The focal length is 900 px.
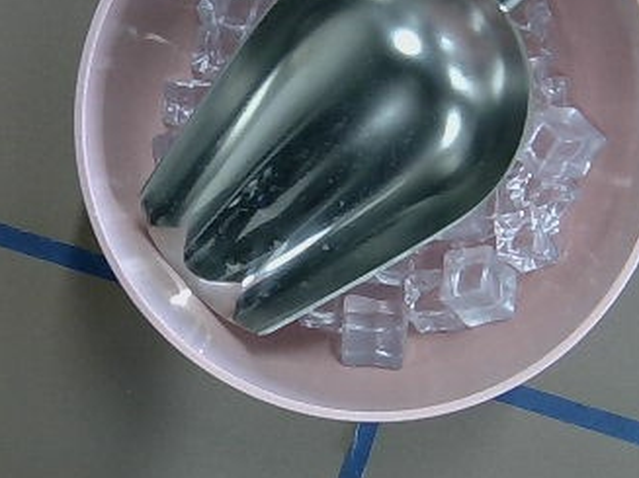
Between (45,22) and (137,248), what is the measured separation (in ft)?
0.449

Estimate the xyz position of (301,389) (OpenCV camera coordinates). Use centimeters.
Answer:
(-0.6, 5.3, 31.6)

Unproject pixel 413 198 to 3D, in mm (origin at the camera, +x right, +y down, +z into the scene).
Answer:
(32, -14, 311)

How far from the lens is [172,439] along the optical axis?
0.394 meters

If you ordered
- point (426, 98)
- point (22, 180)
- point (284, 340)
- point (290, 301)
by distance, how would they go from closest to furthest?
point (426, 98) < point (290, 301) < point (284, 340) < point (22, 180)

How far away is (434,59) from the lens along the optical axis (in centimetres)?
29.9

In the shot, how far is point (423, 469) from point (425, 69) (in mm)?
189

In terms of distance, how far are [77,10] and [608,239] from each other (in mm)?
239

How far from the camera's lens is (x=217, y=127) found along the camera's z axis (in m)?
0.313

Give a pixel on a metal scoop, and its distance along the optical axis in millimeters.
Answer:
[344, 129], 307 millimeters

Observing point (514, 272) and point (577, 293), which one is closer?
point (577, 293)

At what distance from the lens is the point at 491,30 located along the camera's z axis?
11.72 inches

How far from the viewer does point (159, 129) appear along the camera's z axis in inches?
13.68

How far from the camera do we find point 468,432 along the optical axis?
15.91 inches

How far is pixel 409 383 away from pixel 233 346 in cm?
6.5

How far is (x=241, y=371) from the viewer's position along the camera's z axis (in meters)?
0.308

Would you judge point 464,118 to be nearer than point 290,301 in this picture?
Yes

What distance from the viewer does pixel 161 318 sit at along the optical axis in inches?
11.69
